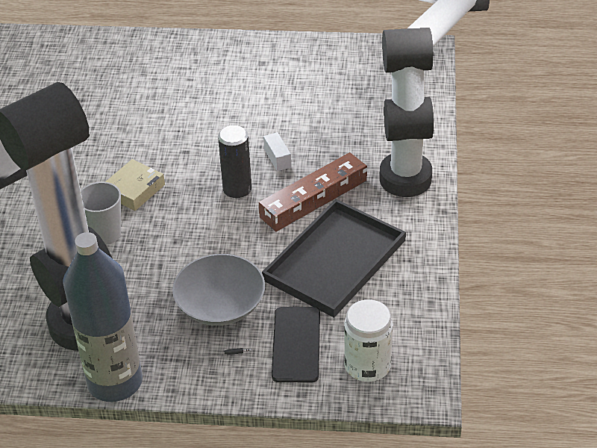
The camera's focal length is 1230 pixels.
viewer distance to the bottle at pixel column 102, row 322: 1.77 metres.
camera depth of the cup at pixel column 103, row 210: 2.08 metres.
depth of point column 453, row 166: 2.27 metres.
